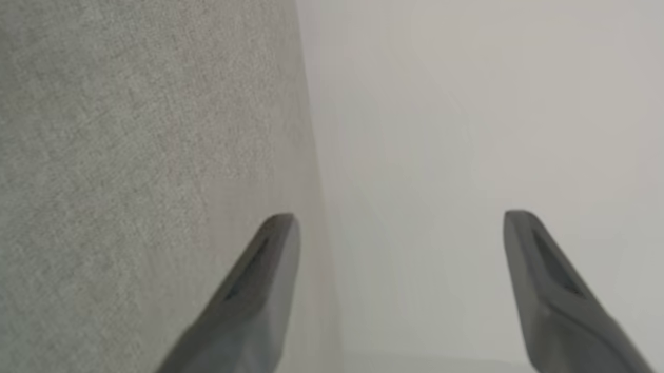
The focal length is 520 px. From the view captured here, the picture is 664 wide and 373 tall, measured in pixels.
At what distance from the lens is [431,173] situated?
596mm

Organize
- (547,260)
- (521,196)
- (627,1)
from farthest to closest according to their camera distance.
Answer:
(521,196) > (627,1) > (547,260)

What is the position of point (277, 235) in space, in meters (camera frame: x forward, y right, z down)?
(0.109, -0.011, 0.010)

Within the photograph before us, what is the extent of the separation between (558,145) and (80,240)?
1.616ft

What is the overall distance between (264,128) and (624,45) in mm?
378

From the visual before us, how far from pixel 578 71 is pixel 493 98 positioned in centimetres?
8.8

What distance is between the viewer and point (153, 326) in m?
0.181

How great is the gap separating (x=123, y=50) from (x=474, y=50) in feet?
1.294

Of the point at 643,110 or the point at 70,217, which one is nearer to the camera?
the point at 70,217

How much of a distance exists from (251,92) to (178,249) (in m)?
0.081

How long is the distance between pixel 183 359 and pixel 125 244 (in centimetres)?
9.3

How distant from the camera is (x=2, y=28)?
4.95 inches

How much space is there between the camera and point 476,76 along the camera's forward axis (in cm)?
50.6

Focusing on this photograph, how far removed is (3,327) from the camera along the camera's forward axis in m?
0.133

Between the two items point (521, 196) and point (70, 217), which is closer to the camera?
point (70, 217)

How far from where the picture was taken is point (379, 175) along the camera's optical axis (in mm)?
613

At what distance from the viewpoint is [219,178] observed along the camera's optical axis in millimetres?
213

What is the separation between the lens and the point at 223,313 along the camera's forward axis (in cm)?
9.3

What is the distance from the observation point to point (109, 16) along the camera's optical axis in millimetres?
155

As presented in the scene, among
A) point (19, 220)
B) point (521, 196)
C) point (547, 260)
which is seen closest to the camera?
point (547, 260)

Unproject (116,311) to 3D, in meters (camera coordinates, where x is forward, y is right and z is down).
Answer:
(0.166, -0.063, 0.036)

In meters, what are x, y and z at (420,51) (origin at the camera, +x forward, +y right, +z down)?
(0.502, 0.087, -0.135)
